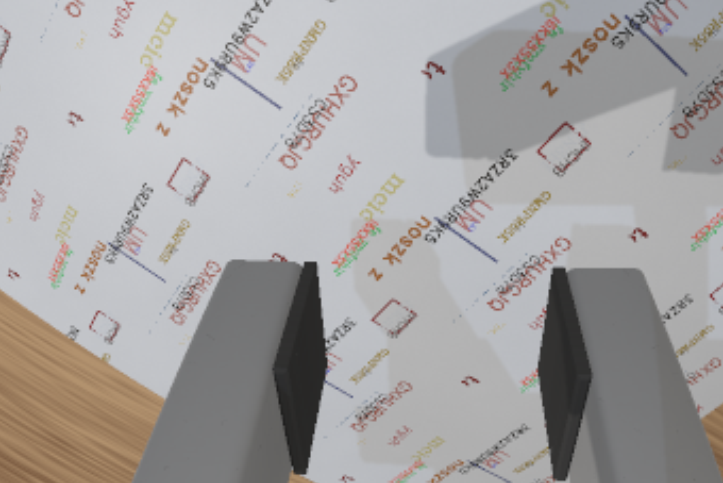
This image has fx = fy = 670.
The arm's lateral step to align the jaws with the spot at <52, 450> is 0.14 metres to the left.
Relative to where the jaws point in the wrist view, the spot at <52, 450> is 0.12 metres down.
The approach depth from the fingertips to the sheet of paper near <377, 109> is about 0.05 metres.
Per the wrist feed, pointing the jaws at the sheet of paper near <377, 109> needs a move up.
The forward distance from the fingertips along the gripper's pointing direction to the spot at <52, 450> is 0.06 metres.
